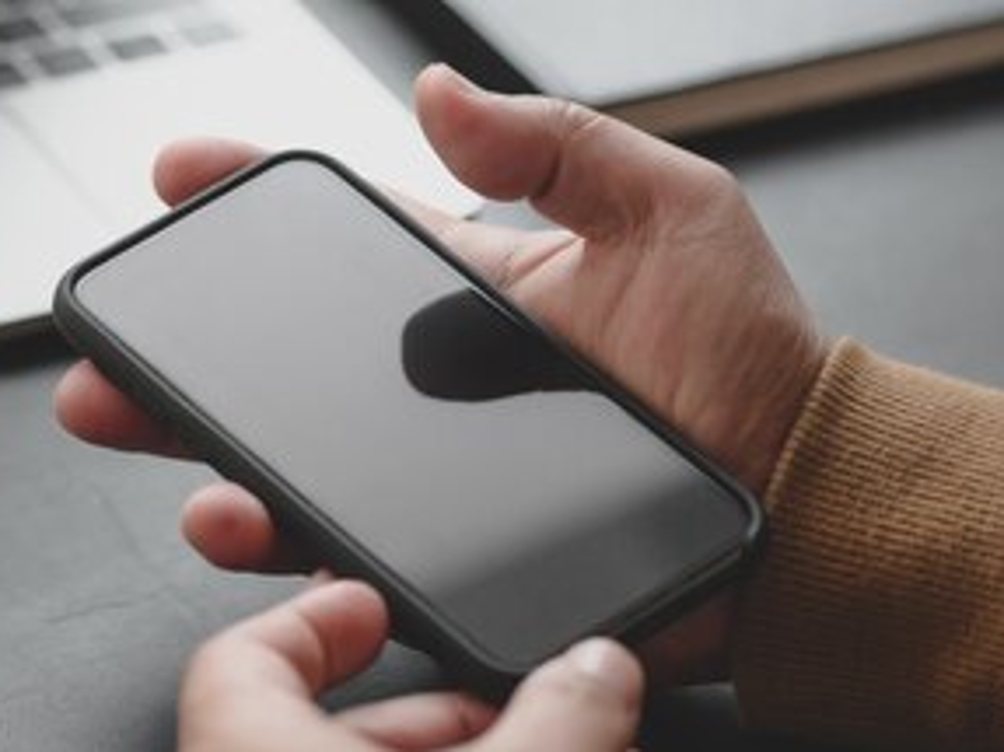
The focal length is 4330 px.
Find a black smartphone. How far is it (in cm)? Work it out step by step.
Pixel: (407, 417)
Endpoints: (120, 243), (694, 599)
Size in pixels = √((694 - 120)² + (599 - 243)²) = 675 px
Physical size ≈ 13.9 cm
Depth = focal length × physical size / size in pixels = 4330 × 13.9 / 675 = 89.2 cm
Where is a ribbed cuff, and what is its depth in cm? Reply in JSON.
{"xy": [928, 564], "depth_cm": 89.2}
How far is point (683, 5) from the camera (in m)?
1.083
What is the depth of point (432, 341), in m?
0.905
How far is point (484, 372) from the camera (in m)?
0.899
